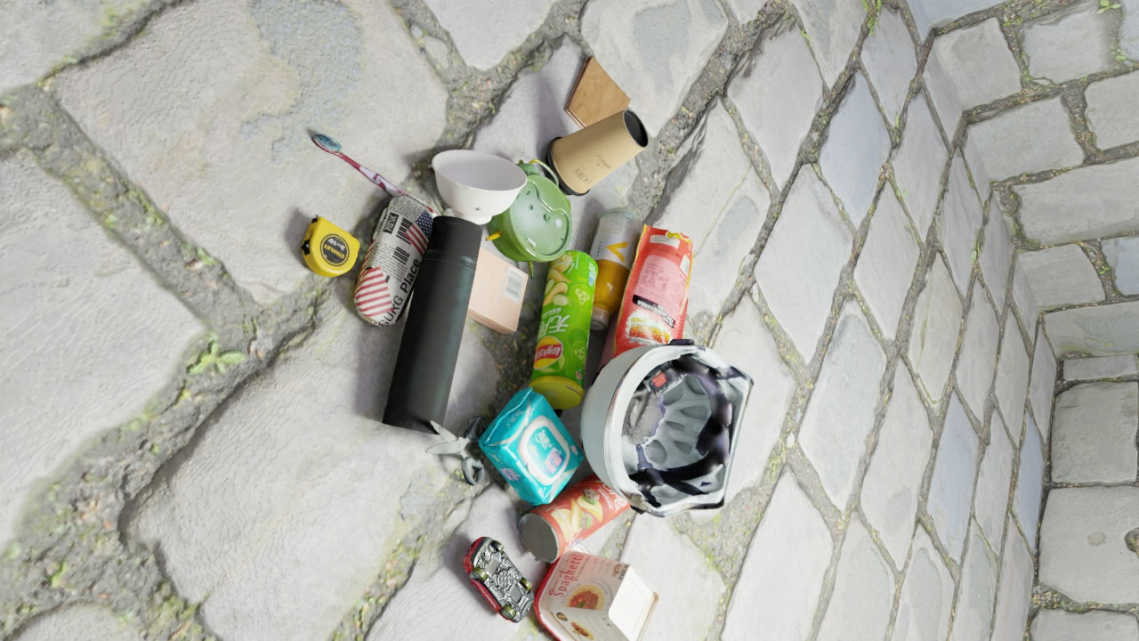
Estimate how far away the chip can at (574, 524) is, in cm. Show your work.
Opposite edges: (526, 550), (610, 489)
Real size across the view ≈ 14.1 cm
Apparent size = sqrt((610 - 526)^2 + (550 - 489)^2) = 104 px
Focal length ≈ 820 px
Depth = focal length * real size / apparent size = 820 * 14.1 / 104 = 111.2 cm
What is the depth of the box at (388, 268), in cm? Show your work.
Opposite edges: (414, 198), (370, 324)
Real size across the view ≈ 15.4 cm
Apparent size = sqrt((414 - 370)^2 + (324 - 198)^2) = 133 px
Depth = focal length * real size / apparent size = 820 * 15.4 / 133 = 94.9 cm
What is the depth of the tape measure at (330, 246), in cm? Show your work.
Opposite edges: (304, 235), (353, 266)
Real size across the view ≈ 6.3 cm
Apparent size = sqrt((353 - 304)^2 + (266 - 235)^2) = 58 px
Depth = focal length * real size / apparent size = 820 * 6.3 / 58 = 89.1 cm
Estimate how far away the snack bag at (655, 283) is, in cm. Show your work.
Opposite edges: (652, 226), (611, 358)
Real size across the view ≈ 19.9 cm
Apparent size = sqrt((652 - 611)^2 + (358 - 226)^2) = 138 px
Depth = focal length * real size / apparent size = 820 * 19.9 / 138 = 118.2 cm
